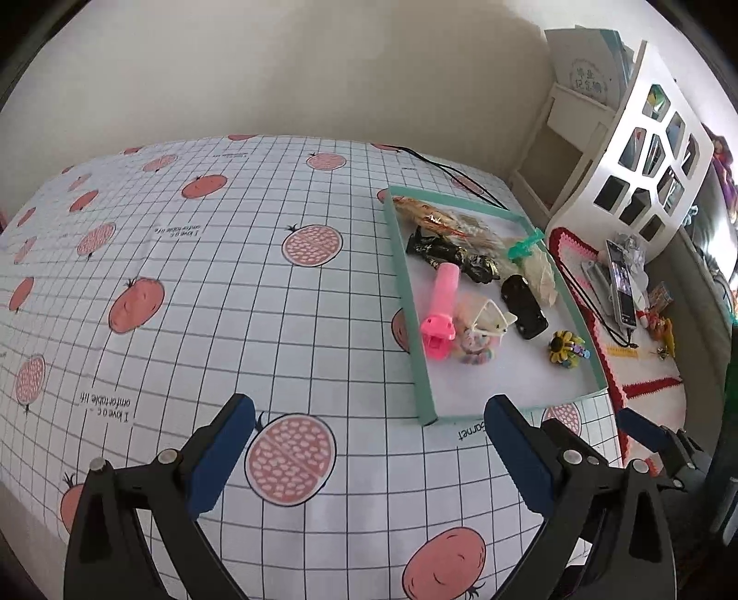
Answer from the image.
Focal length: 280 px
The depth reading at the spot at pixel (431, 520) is 0.165 metres.
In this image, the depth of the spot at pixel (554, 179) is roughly 0.571 metres.
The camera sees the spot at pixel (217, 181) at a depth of 0.342 metres.
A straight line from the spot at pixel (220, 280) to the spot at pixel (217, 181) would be 0.208 metres long.
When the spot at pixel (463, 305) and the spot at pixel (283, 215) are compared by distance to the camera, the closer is the spot at pixel (463, 305).
